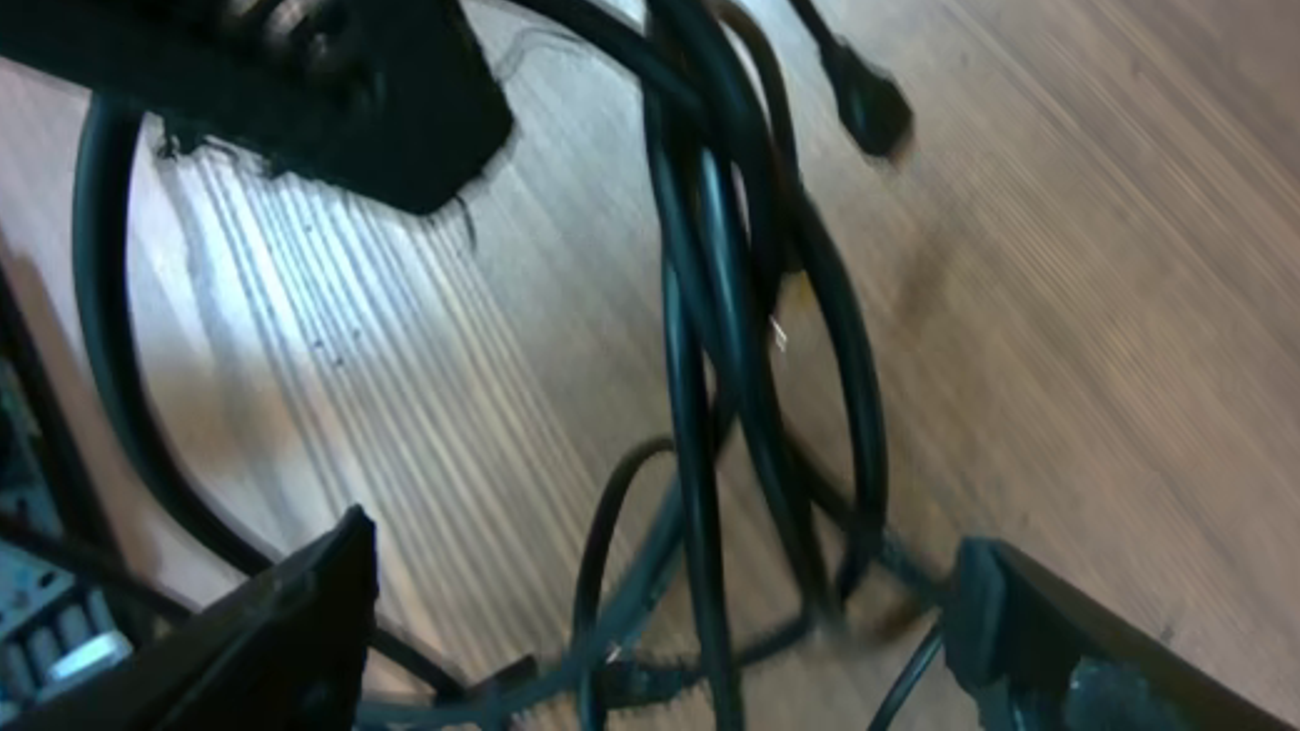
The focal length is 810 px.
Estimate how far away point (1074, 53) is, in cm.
30.9
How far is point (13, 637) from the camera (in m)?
0.355
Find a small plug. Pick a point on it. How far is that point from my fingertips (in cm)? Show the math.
Where the fingertips would meet: at (671, 577), depth ≈ 9.5 cm
Small plug: at (872, 106), depth ≈ 32.7 cm
Forward = object depth - fingertip depth = 32.7 - 9.5 = 23.2 cm
Right of the fingertips ≈ 8.0 cm
Down from the fingertips ≈ -10.5 cm
Straight-line distance = √(forward² + right² + down²) = √(23.2² + 8.0² + (-10.5)²) = 26.7 cm
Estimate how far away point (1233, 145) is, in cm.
29.1
